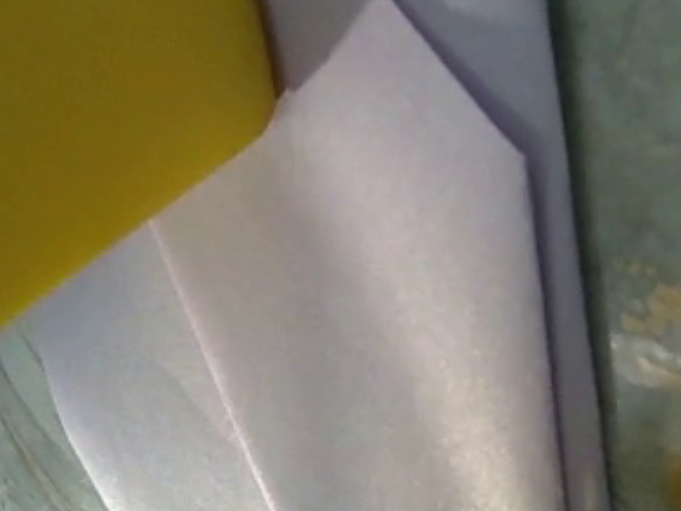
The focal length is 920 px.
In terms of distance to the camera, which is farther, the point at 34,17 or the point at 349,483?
the point at 349,483

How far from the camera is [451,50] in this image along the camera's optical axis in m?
0.065

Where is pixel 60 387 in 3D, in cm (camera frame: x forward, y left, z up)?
(13.9, 4.2, -2.0)

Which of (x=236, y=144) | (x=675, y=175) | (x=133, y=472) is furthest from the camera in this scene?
(x=133, y=472)

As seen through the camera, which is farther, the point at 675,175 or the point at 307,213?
the point at 307,213

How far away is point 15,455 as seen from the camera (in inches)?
6.51

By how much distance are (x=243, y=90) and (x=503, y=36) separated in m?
0.024

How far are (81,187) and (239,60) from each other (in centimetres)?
1.8

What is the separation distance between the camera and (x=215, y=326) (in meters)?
0.099

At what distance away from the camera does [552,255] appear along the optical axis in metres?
0.063

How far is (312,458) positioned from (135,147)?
0.037 meters

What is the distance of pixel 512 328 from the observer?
67mm

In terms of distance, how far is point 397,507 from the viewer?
0.082 m

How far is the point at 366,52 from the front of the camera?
0.071m

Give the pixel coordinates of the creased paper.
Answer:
(380, 312)

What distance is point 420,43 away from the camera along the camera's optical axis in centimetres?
6.7

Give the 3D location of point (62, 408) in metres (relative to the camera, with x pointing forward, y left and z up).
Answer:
(0.140, 0.043, -0.024)
